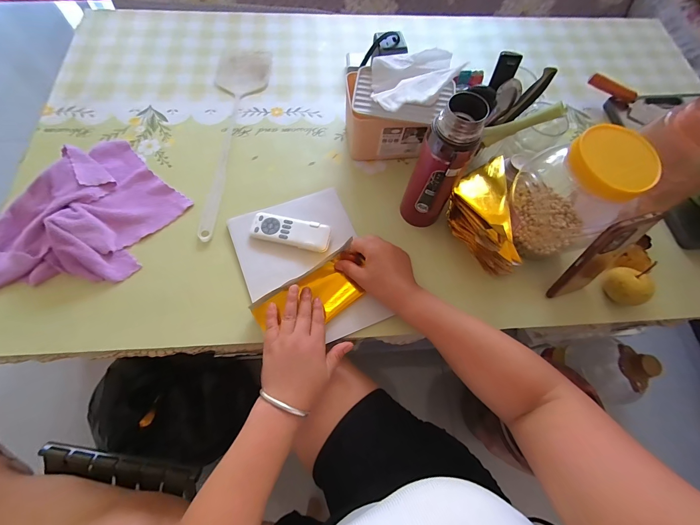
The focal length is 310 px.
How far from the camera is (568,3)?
1.125 meters

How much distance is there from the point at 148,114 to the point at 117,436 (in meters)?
0.677

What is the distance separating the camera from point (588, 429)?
0.286 m

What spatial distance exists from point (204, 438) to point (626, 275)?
880 mm

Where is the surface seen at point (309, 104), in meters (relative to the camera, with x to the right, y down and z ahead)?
(-0.083, -0.320, 0.621)

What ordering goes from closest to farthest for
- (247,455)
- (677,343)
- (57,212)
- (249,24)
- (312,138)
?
1. (247,455)
2. (57,212)
3. (312,138)
4. (249,24)
5. (677,343)

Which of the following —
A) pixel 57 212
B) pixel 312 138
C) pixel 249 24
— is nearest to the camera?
pixel 57 212

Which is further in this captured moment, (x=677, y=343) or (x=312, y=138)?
(x=677, y=343)

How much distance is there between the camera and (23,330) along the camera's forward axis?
43.0cm

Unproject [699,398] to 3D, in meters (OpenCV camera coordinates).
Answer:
(1.031, 0.400, 0.902)

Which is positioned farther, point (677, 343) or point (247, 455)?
point (677, 343)

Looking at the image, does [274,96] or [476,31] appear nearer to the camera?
[274,96]

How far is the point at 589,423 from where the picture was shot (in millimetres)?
295

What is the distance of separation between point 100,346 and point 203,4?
1160 millimetres

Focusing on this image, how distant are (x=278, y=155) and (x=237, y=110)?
0.140 metres

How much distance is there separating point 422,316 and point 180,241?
395mm

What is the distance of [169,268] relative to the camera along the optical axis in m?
0.480

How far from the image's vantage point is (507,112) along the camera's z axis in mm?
491

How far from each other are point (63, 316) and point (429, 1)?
1365 mm

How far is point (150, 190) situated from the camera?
0.526 metres

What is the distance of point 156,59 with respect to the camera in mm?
656

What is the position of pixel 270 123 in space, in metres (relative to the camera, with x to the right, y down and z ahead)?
(-0.156, -0.273, 0.602)

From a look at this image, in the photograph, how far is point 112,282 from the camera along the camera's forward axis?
46.2 centimetres
